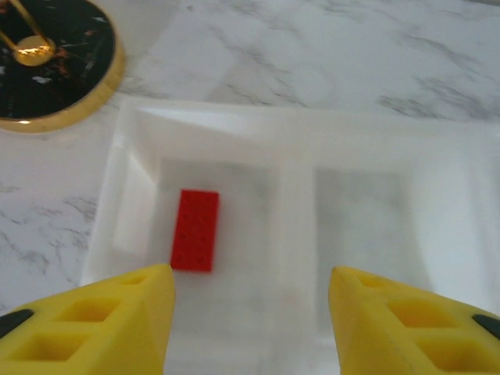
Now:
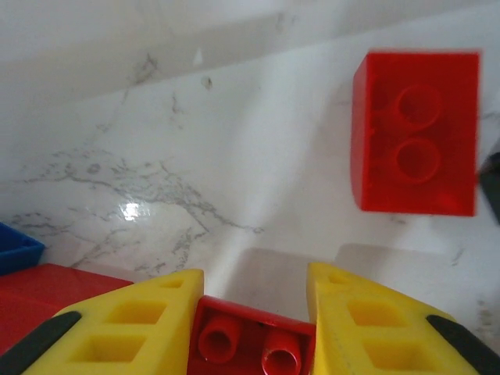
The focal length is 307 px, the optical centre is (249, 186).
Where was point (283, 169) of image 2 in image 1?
out of view
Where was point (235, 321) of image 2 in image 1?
moved
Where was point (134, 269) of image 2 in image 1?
out of view
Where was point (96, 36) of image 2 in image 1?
[226, 337]
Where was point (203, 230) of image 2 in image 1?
out of view
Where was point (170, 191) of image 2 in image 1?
out of view
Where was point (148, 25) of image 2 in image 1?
[255, 341]
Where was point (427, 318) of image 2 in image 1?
on the gripper
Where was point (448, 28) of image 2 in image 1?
out of view
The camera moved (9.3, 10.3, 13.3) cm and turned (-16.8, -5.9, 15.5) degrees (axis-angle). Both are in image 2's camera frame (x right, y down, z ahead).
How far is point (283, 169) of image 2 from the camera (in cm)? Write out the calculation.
Match in image 1: out of view, so can't triangulate
Depth ≈ 11.5 cm
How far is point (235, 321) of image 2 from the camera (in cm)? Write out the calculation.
Match in image 1: it moved, so can't triangulate
Depth ≈ 7.5 cm
